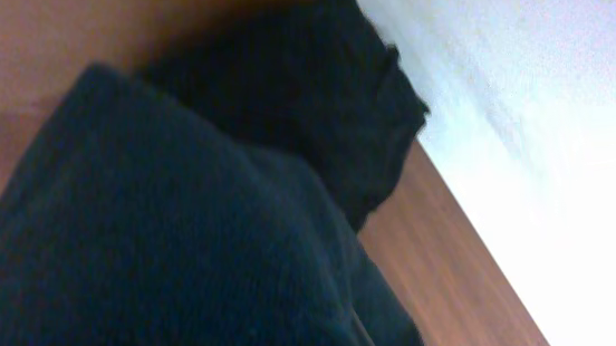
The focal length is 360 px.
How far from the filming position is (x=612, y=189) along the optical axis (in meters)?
0.36

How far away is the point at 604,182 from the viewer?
35.9 cm

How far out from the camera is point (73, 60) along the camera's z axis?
0.35 meters

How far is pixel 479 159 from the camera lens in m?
0.47

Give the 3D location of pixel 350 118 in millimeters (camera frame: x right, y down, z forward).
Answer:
(45, -57, 382)

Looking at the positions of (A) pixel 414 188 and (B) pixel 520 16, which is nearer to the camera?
(B) pixel 520 16

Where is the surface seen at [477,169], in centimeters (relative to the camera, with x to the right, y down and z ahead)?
(22.4, -0.5, 47.9)

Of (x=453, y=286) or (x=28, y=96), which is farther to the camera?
(x=453, y=286)

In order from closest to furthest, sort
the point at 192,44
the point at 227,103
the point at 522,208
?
the point at 227,103, the point at 192,44, the point at 522,208

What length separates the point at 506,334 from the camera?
0.49 m

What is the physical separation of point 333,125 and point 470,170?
0.761ft

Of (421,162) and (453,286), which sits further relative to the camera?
(421,162)

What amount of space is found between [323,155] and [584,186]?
0.28 meters

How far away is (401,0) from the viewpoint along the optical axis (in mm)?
458

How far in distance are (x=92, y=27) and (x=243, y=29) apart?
0.14 m

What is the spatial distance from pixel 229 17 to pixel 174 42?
0.218 feet

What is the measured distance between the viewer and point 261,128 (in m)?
0.35

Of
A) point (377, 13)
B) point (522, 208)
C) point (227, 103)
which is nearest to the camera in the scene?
point (227, 103)

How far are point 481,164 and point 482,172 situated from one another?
0.01m

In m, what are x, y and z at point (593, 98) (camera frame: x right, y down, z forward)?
(0.267, -0.070, 0.334)

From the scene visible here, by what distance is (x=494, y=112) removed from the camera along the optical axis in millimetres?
422

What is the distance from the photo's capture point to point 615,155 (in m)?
0.34

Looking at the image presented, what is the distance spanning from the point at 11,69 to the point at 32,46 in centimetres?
3.8
